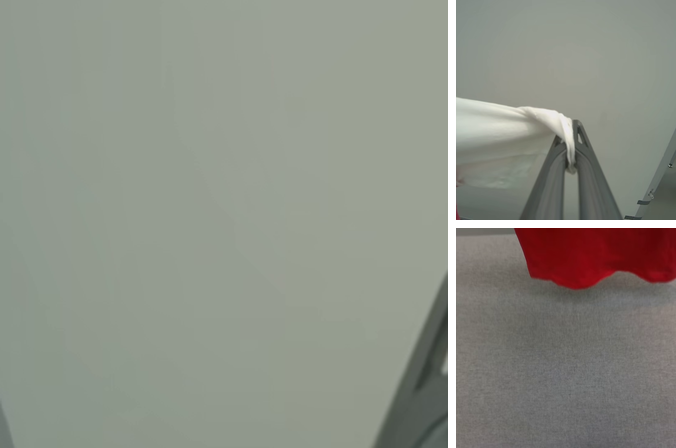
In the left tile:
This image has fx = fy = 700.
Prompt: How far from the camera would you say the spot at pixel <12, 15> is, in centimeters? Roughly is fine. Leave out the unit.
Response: 49

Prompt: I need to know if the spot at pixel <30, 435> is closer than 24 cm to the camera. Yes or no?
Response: no

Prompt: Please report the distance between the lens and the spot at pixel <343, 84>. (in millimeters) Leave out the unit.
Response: 439

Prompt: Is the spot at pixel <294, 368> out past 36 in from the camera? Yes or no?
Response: no

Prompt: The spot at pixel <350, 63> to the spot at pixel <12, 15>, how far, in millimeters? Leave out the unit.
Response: 207

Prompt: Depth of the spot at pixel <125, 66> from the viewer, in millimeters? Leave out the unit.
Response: 477

